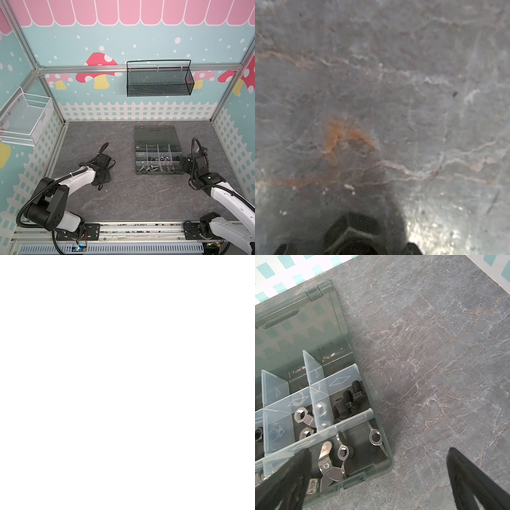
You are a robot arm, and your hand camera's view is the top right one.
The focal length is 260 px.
(1) Would you say the surface at <312, 235> lies more than 20 cm from where the camera is?
Solution: No
(2) Would you say the surface at <400, 109> lies more than 6 cm from where the camera is?
Solution: Yes
(3) Would you say the table seen at <331, 8> lies more than 20 cm from where the camera is?
Solution: No
(4) Would you say the surface at <267, 220> lies more than 5.4 cm from where the camera is?
Solution: Yes
(5) Would you say the surface at <465, 98> lies more than 5 cm from where the camera is?
Solution: Yes
(6) Would you say the surface at <429, 123> lies more than 6 cm from where the camera is?
Solution: Yes
